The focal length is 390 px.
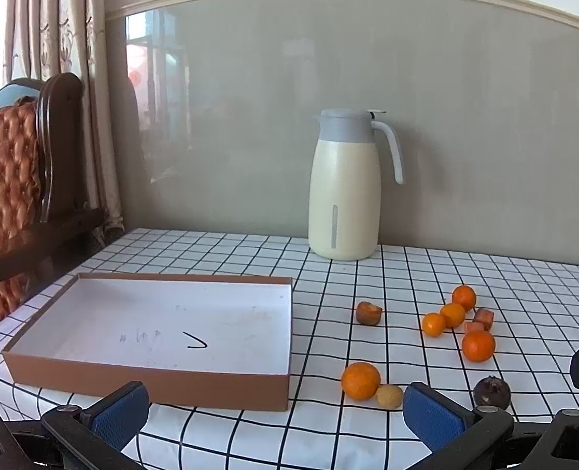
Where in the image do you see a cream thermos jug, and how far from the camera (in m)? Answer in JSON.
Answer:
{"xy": [346, 187], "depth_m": 0.668}

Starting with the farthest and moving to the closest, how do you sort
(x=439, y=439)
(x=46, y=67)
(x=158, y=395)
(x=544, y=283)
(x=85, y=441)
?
1. (x=46, y=67)
2. (x=544, y=283)
3. (x=158, y=395)
4. (x=439, y=439)
5. (x=85, y=441)

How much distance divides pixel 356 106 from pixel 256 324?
49.7 cm

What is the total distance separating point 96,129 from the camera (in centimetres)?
82.3

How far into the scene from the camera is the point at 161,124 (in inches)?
33.34

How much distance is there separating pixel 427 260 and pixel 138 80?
2.477 feet

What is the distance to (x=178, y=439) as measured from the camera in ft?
1.028

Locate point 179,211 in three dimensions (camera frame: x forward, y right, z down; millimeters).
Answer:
(902, -261, -60)

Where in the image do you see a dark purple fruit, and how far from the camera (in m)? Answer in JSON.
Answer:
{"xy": [491, 392], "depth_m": 0.331}

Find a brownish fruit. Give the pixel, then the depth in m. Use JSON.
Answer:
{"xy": [369, 312], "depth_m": 0.498}

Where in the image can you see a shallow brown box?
(153, 380)

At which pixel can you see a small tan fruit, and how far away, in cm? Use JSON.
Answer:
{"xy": [389, 395], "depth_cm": 34.4}

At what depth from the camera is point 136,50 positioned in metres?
0.801

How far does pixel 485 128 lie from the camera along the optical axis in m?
0.714

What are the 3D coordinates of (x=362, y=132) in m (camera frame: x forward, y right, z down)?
(0.651, 0.126, -0.179)

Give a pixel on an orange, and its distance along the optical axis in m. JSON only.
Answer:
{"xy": [361, 380], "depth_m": 0.356}

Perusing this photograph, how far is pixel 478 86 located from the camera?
27.23 inches

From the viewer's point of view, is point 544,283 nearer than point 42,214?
Yes

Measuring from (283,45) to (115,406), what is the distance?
2.589 ft

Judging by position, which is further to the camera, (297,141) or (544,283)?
(297,141)

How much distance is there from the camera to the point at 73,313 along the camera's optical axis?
19.58 inches

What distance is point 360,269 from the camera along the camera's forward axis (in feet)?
2.217

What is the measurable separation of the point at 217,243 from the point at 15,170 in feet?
1.681
